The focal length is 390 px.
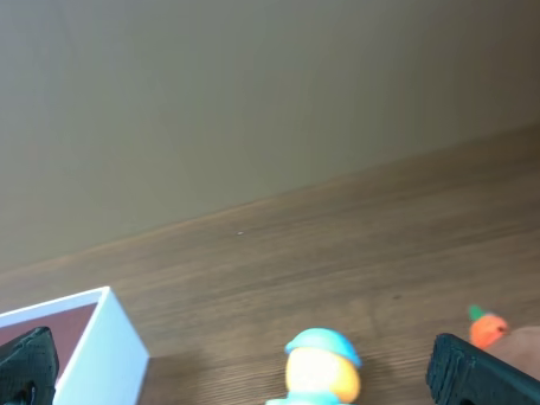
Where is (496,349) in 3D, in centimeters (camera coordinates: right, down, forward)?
(12.6, 8.2, 21.8)

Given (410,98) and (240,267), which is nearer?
(240,267)

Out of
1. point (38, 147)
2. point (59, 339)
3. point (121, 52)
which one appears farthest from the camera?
point (38, 147)

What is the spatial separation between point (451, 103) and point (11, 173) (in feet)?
2.278

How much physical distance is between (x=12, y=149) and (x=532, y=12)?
2.548ft

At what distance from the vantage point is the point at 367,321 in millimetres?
343

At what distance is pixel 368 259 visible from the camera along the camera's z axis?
1.380ft

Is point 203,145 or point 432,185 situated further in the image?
point 203,145

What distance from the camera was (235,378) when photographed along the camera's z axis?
12.77 inches

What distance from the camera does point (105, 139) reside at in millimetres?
578

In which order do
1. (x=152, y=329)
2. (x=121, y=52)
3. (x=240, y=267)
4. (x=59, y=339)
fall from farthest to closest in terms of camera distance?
1. (x=121, y=52)
2. (x=240, y=267)
3. (x=152, y=329)
4. (x=59, y=339)

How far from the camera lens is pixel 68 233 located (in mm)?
646

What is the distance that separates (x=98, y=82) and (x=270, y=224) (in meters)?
0.321

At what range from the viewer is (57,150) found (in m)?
0.581

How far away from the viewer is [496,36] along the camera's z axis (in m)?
0.547

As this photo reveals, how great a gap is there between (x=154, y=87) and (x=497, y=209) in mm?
469

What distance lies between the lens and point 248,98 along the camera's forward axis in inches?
22.23

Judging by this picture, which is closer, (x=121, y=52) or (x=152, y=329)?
(x=152, y=329)

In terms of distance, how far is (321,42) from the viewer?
536 millimetres

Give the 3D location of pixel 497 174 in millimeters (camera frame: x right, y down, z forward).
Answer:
(293, -36, 509)

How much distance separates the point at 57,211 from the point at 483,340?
0.625 metres

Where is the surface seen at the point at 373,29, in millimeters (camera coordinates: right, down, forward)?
(141, -237, 532)

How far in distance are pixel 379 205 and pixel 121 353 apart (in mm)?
358
